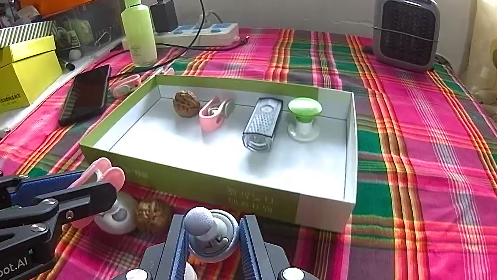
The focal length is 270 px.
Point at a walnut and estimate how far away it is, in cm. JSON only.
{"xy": [187, 105], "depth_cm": 29.3}
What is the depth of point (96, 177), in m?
0.165
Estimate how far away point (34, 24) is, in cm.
43.3
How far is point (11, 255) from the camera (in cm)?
7.6
